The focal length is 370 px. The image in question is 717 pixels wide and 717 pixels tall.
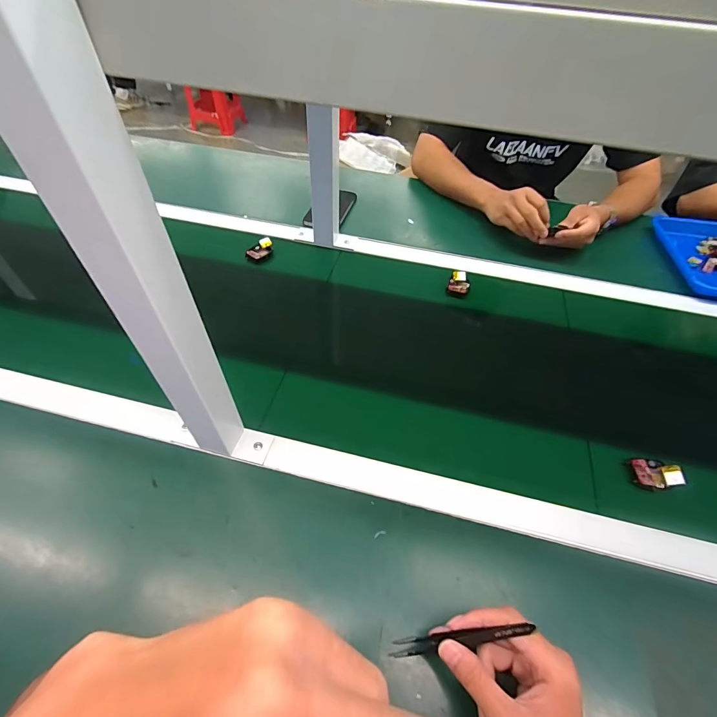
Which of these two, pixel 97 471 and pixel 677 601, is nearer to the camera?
pixel 677 601

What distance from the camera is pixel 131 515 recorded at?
398 millimetres

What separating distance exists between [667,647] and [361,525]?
0.297m

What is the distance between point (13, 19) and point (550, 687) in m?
0.473

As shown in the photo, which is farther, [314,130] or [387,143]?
[387,143]

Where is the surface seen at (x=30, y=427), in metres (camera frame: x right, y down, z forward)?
(-0.400, 0.084, 0.455)

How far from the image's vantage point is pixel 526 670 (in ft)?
0.977

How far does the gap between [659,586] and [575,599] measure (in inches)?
3.15

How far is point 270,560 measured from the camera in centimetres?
37.5

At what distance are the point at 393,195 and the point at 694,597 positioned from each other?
0.834 m

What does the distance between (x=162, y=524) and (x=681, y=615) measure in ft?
1.687

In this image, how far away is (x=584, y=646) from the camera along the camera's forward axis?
0.342 m

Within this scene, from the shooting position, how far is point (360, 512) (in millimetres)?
405

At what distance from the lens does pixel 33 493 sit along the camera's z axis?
0.411 m

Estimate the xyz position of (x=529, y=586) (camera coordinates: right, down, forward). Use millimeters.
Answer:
(169, 226, 371)

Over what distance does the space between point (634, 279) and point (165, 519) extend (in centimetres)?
89.3

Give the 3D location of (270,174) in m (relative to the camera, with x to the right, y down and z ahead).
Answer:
(-0.217, -0.457, 0.927)

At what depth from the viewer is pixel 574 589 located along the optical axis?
366mm

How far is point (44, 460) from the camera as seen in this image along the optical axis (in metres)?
0.434

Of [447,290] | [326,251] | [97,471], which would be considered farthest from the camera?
[326,251]

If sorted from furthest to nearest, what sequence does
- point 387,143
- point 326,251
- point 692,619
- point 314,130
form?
point 387,143 > point 326,251 > point 314,130 > point 692,619

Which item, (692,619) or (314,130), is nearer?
(692,619)

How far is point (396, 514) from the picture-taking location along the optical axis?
16.05 inches
